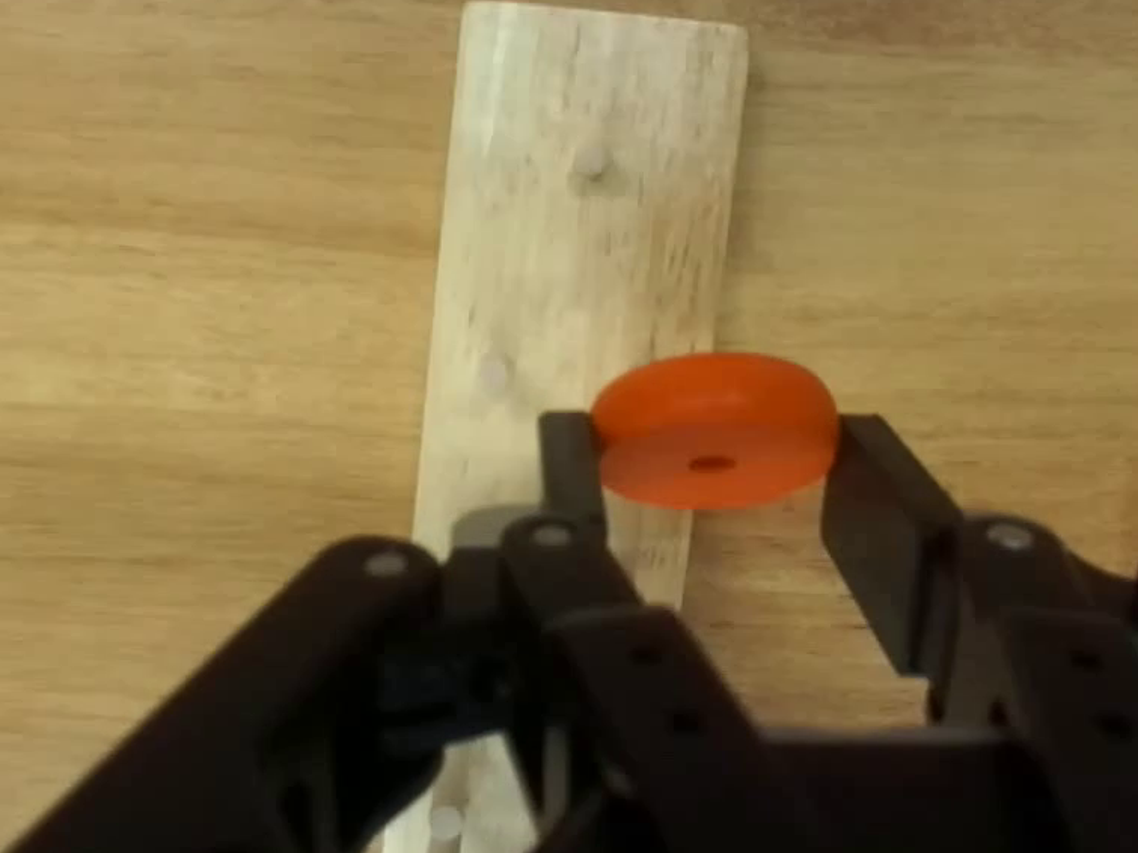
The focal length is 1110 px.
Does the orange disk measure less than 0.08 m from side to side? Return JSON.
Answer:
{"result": true}
